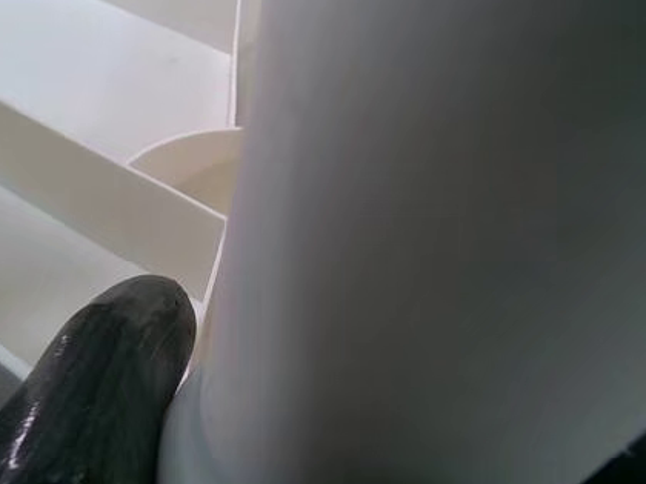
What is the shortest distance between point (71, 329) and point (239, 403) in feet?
0.074

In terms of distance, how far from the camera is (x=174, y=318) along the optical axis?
0.074 meters

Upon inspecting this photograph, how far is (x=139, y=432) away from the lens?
0.206 feet

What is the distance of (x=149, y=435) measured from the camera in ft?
0.214

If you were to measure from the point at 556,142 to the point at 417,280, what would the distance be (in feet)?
0.051

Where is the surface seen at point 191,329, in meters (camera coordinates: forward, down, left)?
(0.078, 0.011, 0.017)

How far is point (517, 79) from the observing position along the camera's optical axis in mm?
46

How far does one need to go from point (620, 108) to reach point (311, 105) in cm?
2.3

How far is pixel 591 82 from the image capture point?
0.151 ft

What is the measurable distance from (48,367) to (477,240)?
0.044 m

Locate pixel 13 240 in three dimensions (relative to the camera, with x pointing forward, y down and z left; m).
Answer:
(0.163, 0.000, 0.085)

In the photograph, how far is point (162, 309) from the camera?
7.4cm

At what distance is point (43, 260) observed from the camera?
0.160 m

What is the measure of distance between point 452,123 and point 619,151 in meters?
0.012

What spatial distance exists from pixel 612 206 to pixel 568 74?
0.039 feet

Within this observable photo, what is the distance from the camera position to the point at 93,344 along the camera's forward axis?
2.57 inches

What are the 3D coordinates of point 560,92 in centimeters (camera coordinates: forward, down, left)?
(4.6, -1.1, -1.7)

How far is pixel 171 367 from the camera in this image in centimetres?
7.1
